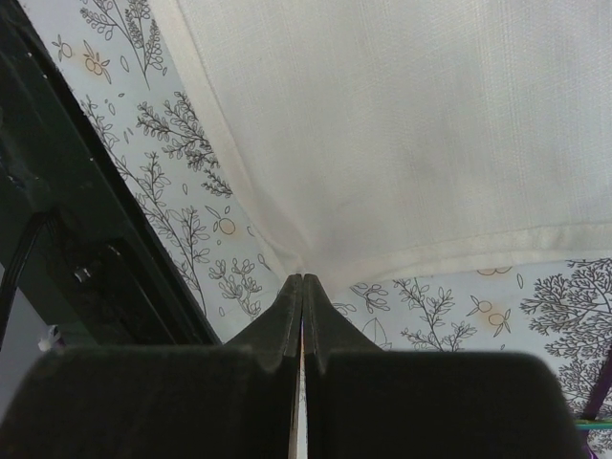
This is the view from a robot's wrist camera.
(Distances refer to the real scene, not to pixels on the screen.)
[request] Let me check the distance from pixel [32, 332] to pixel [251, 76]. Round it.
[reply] 11 inches
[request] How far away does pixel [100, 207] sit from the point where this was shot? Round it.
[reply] 8 inches
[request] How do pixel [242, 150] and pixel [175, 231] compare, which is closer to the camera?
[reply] pixel [242, 150]
